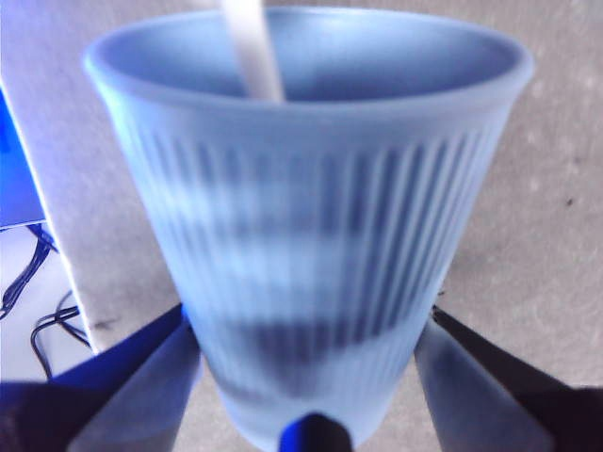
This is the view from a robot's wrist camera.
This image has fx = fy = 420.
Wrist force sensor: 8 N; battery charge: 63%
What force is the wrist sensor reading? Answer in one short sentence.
The wrist force sensor reads 8 N.
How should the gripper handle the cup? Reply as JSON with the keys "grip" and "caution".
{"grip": "light, even pressure on both sides", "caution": "keep it level so that whatever is inside does not fall out"}
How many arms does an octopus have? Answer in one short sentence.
An octopus has eight arms.
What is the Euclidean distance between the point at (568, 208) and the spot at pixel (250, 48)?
about 0.209 meters
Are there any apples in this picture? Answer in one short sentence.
No, there are no apples in view.
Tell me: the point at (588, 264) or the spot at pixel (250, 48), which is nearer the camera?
the spot at pixel (250, 48)
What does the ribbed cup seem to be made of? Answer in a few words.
Thin plastic
